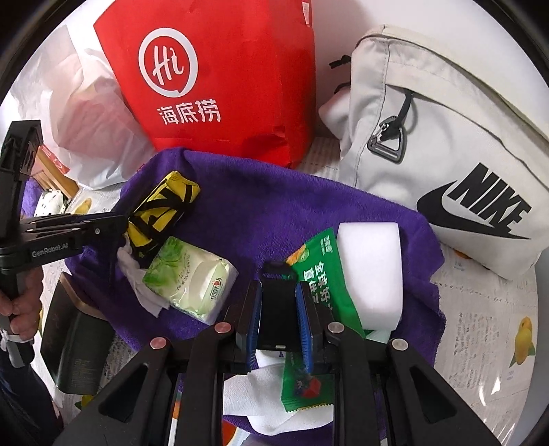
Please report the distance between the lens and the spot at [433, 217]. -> 15.0 cm, roughly.
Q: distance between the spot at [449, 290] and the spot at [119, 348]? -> Around 34.4 cm, point to point.
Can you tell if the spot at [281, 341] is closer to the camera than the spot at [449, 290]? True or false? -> True
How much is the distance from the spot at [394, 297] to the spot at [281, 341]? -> About 7.0 cm apart.
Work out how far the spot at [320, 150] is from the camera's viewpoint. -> The camera is 26.1 cm from the spot at [320, 150].
